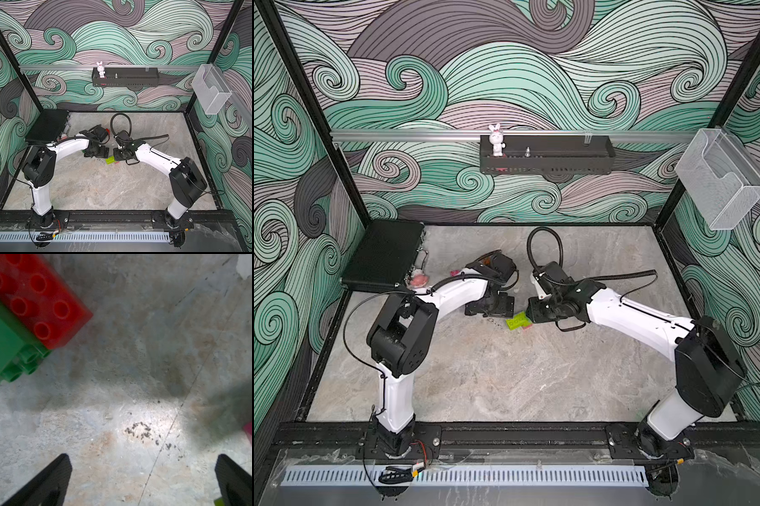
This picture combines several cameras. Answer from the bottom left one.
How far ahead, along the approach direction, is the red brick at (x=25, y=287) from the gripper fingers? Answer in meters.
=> about 0.034 m
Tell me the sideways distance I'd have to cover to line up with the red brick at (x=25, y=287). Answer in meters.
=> left: 0.065 m
